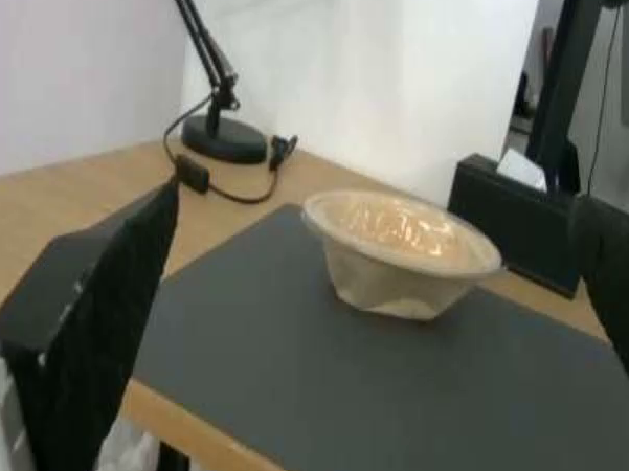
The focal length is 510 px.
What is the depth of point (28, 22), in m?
0.923
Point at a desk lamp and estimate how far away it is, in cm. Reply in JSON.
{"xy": [220, 138], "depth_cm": 83.4}
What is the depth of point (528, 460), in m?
0.411
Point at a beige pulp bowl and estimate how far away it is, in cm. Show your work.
Pixel: (374, 269)
Endpoints: (322, 241), (491, 274)
Size in pixels = sqrt((491 - 322)^2 + (274 - 241)^2) = 172 px
Physical size ≈ 16.8 cm
Depth = focal length * physical size / size in pixels = 510 * 16.8 / 172 = 49.8 cm
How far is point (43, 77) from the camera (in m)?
0.969
